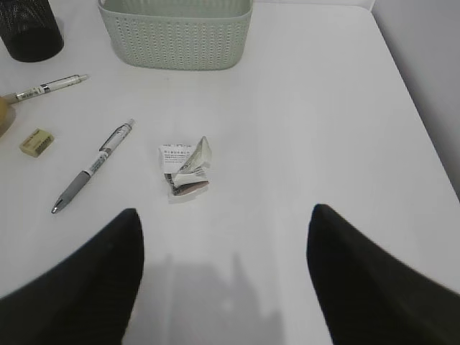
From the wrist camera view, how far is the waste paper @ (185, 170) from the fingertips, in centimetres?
27.8 centimetres

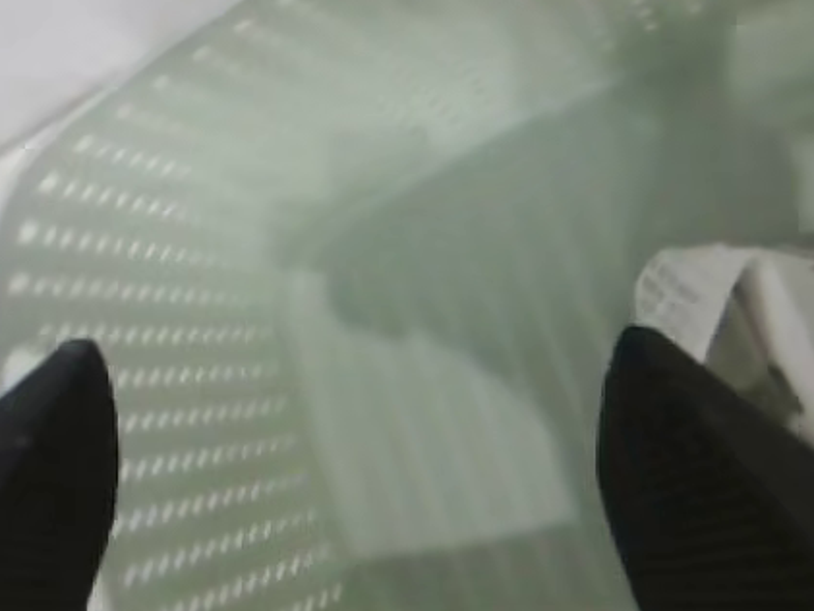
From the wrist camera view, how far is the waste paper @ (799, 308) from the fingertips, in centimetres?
10.0 centimetres

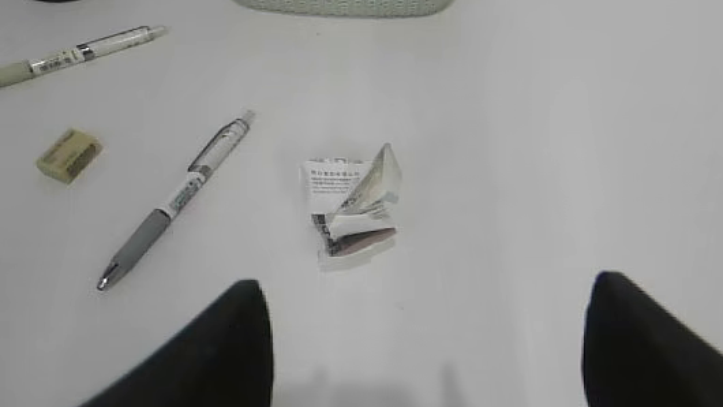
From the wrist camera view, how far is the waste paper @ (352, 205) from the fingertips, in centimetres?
27.8 centimetres

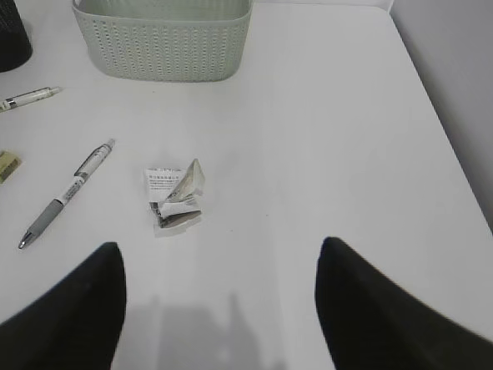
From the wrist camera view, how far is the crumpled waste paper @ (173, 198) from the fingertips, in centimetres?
27.5 centimetres

